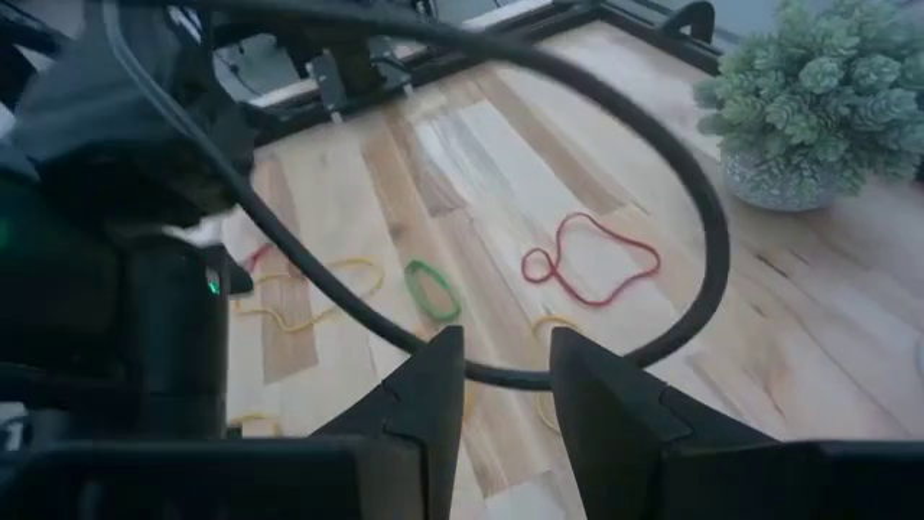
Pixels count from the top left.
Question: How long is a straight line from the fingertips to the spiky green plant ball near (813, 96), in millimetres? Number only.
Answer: 299

